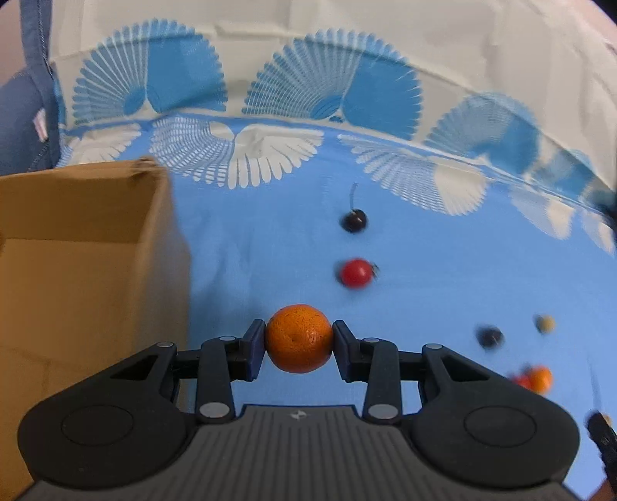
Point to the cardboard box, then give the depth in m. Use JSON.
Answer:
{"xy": [89, 269], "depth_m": 0.227}

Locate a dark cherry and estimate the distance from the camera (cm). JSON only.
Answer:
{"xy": [354, 219], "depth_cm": 31.5}

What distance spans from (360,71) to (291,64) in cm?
9.8

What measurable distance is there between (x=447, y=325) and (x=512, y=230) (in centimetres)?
23.5

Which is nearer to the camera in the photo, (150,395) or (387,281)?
(150,395)

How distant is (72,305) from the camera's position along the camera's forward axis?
0.207 metres

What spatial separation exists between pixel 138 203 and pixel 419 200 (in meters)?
0.338

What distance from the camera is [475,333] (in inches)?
10.99

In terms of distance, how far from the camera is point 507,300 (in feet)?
1.008

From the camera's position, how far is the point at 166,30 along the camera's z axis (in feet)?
0.870

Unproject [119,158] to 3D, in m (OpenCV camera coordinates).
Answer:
(-0.272, -0.148, 0.349)

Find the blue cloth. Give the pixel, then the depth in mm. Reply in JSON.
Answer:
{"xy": [270, 246], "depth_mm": 300}

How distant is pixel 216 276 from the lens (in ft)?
0.906

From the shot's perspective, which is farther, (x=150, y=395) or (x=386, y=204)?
(x=386, y=204)

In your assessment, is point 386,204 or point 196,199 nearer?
point 196,199

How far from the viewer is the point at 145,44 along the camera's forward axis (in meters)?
0.272

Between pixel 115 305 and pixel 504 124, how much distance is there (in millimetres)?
623

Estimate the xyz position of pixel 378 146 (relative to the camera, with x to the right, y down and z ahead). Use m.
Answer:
(0.117, -0.168, 0.402)

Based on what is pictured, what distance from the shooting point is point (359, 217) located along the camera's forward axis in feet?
1.032

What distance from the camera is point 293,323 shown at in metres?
0.132
